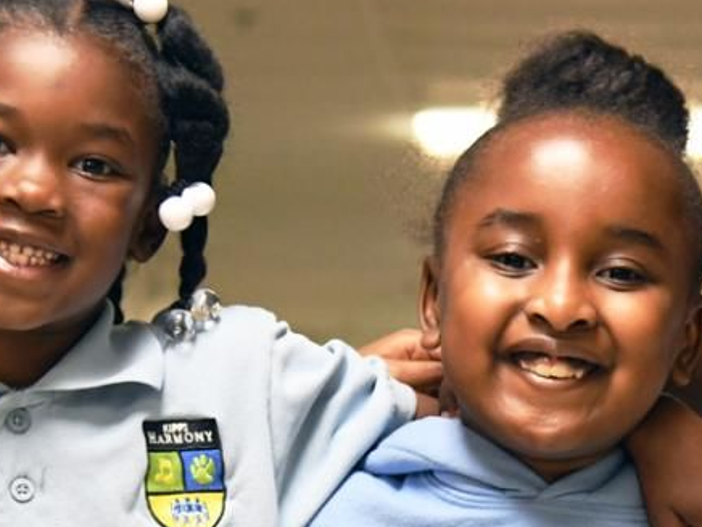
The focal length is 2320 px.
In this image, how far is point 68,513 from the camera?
1.68 metres

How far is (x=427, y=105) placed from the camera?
27.7ft

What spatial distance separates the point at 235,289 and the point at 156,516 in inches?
425

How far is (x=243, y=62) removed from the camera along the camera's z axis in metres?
7.95

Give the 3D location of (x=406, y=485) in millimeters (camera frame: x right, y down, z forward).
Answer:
(42, 164, 1717)

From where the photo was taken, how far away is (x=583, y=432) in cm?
162

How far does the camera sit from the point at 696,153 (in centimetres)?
192

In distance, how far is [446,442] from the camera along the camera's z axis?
1694 millimetres

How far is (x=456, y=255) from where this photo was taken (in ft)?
5.53

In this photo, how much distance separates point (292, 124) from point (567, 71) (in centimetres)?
723

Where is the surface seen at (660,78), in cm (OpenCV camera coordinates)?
(25, -15, 189)

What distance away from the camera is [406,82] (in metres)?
8.14

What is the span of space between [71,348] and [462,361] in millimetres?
304

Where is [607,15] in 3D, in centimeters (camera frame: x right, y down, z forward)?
(78, -75, 696)

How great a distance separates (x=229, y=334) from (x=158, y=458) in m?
0.13

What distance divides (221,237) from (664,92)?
0.52 meters

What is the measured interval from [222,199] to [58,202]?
350 millimetres

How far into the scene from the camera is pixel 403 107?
856 centimetres
